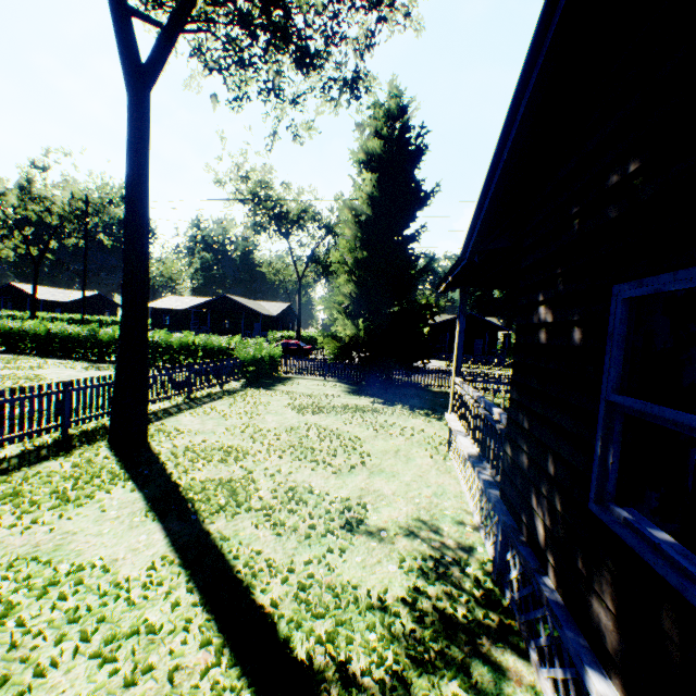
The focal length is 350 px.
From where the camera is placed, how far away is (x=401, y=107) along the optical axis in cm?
1833

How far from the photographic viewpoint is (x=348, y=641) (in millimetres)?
3449

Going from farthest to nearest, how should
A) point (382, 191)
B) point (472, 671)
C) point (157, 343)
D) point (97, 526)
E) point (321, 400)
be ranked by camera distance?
point (157, 343), point (382, 191), point (321, 400), point (97, 526), point (472, 671)

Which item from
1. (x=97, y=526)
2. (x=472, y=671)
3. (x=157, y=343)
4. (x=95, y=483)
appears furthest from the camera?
(x=157, y=343)

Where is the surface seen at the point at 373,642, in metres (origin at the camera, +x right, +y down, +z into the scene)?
(0.26, 2.95, 3.49)

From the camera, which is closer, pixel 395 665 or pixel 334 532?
pixel 395 665

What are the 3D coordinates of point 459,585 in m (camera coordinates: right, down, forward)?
(1.41, 3.00, 4.39)

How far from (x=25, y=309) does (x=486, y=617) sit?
83053 mm

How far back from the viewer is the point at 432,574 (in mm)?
4555

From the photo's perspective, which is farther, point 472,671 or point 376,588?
point 376,588

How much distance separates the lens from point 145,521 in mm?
5266

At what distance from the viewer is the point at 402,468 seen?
8109 mm

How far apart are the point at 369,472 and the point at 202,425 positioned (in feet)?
17.7

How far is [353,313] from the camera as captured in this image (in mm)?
19750

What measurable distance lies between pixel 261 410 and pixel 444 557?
8.87 meters

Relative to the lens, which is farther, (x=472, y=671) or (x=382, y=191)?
(x=382, y=191)

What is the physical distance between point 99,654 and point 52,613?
0.88m

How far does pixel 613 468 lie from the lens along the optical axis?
7.81 feet

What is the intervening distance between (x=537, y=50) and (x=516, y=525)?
4.52m

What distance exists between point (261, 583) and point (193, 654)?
1.03 meters

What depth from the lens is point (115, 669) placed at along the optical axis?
9.87 ft

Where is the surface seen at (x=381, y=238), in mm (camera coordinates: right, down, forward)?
(1869, -6159, 19609)

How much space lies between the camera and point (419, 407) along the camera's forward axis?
48.1 ft
